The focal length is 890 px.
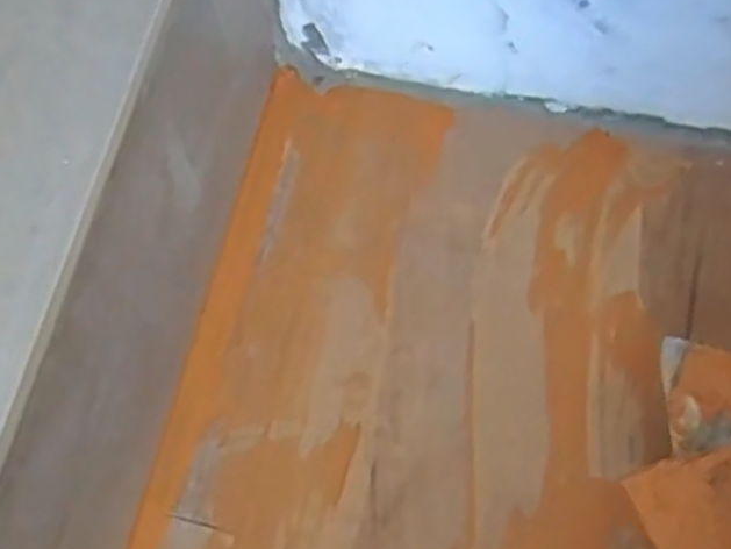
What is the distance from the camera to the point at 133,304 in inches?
15.56

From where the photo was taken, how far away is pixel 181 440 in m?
0.483

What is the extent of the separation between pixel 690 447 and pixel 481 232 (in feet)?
0.601

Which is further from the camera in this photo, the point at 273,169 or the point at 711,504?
the point at 273,169

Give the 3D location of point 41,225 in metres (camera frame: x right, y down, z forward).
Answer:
(-0.118, -0.018, 0.329)

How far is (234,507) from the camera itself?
46.6 cm

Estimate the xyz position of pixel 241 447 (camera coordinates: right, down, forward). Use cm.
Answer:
(-6.7, 9.4, 48.0)

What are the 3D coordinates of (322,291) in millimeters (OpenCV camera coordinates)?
(-24, 10, 504)

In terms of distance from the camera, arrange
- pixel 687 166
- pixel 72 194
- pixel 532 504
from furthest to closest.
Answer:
pixel 687 166, pixel 532 504, pixel 72 194

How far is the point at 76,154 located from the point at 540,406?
0.272 meters

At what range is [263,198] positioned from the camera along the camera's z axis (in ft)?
1.718

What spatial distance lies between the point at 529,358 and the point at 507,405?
0.029m

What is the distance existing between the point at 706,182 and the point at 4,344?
0.389 meters

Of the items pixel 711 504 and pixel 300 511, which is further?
pixel 300 511

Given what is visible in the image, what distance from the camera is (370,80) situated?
1.784 ft

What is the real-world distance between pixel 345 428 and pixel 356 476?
2.6cm

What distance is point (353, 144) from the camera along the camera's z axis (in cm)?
52.9

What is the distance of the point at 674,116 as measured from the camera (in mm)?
511

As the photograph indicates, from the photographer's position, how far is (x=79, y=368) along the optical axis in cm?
35.4

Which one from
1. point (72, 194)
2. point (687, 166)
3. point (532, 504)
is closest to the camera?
point (72, 194)

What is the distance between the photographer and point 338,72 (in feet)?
1.784

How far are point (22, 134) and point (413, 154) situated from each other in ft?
0.796
